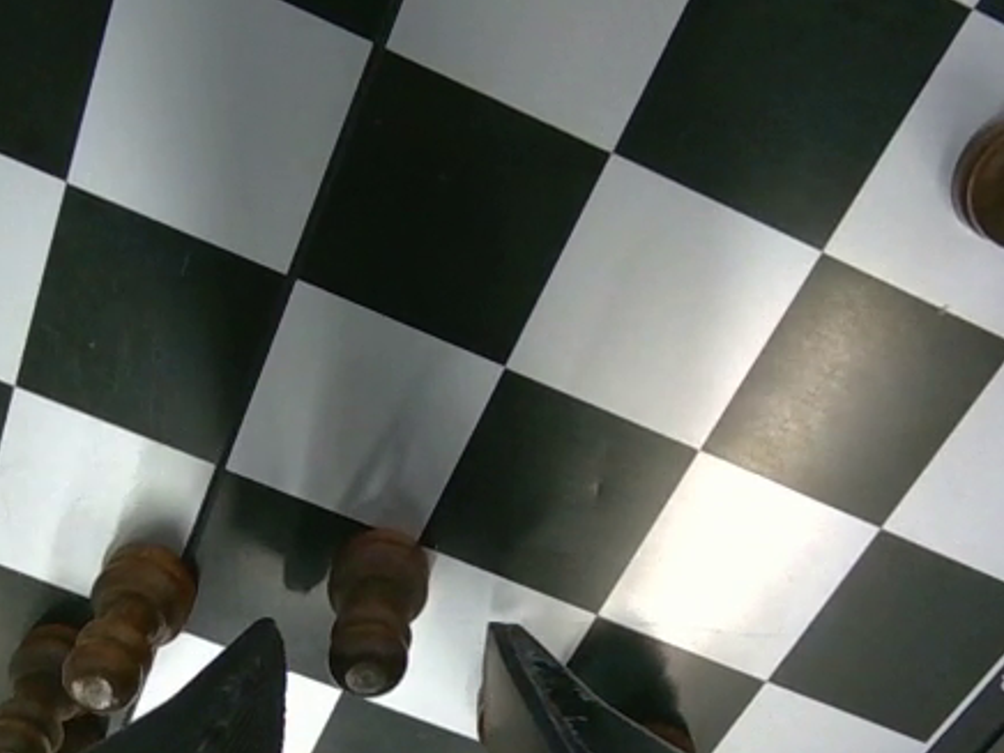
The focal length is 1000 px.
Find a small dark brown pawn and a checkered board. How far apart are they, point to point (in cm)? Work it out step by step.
Small dark brown pawn: pixel (378, 576), depth ≈ 14.8 cm
Checkered board: pixel (277, 252), depth ≈ 13.5 cm
Offset across the image ≈ 4.7 cm
Depth offset = 14.8 − 13.5 = 1.3 cm
Straight-line distance = √(offset across the image² + depth offset²) = √(4.7² + 1.3²) = 4.9 cm
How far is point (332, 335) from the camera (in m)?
0.14
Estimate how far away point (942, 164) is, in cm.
12.5
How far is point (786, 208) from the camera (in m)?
0.13
